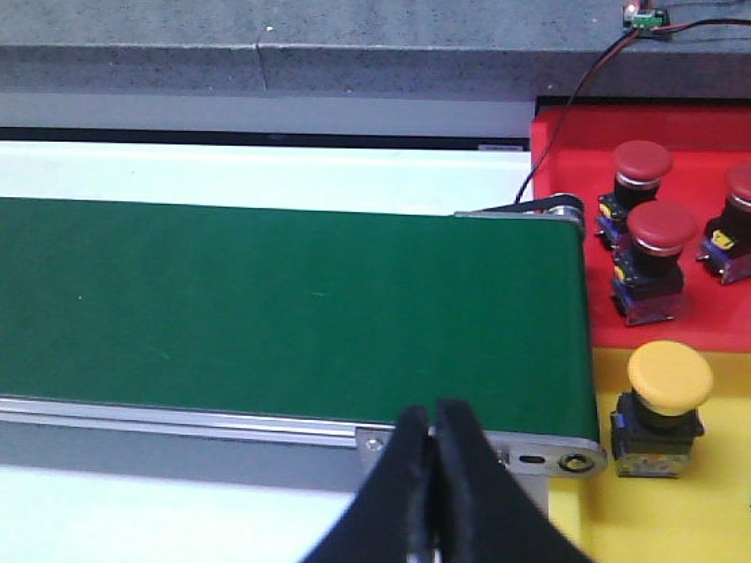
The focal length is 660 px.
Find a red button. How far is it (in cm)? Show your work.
Location: (640, 158)
Endpoints: (615, 160), (671, 160)
Size in pixels = 671 − 615 = 56 px
Actual size ≈ 3.4 cm
Distance from the camera = focal length × actual size ÷ size in pixels = 660 × 3.4 ÷ 56 = 40.1 cm
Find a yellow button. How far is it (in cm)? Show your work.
Location: (670, 374)
Endpoints: (646, 345), (695, 406)
Size in pixels = √((695 − 646)² + (406 − 345)²) = 78 px
Actual size ≈ 3.5 cm
Distance from the camera = focal length × actual size ÷ size in pixels = 660 × 3.5 ÷ 78 = 29.6 cm
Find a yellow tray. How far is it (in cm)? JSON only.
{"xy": [685, 540], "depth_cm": 32.8}
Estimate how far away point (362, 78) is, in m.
0.522
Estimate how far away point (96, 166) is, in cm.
57.3
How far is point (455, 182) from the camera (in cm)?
54.0
